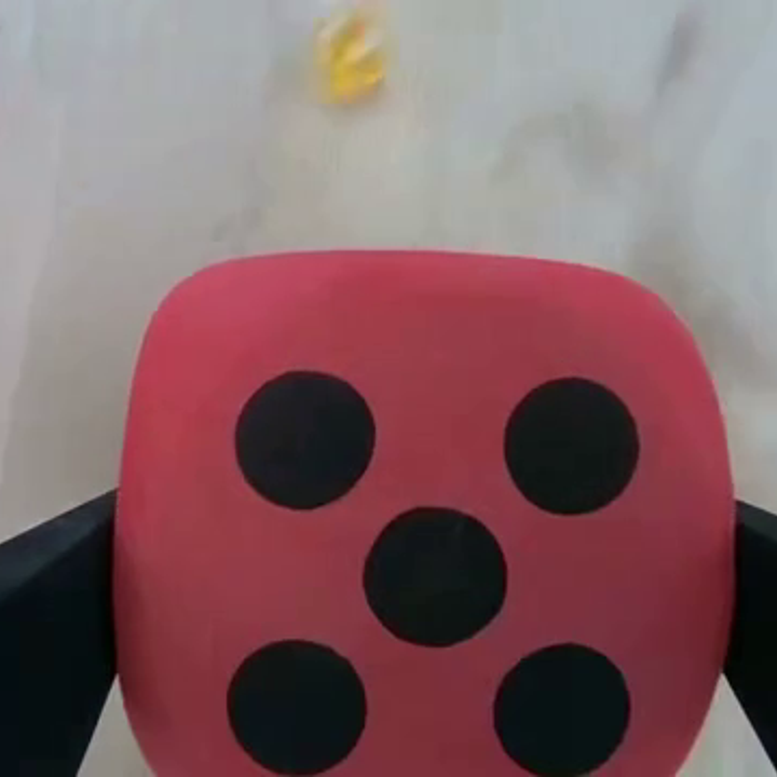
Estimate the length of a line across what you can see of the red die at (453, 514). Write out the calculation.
Actual span ≈ 7.7 cm
Opposite edges: (119, 514), (732, 514)
Apparent span = 732 - 119 = 613 px
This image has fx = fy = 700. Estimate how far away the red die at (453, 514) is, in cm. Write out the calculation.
Distance = focal length × actual span / apparent span = 700 × 7.7 / 613 = 8.8 cm
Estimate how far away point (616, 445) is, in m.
0.086
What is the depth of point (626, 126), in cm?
18.7
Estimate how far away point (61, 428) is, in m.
0.176
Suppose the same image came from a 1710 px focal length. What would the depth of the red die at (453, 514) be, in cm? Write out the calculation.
Distance = focal length × actual span / apparent span = 1710 × 7.7 / 613 = 21.5 cm
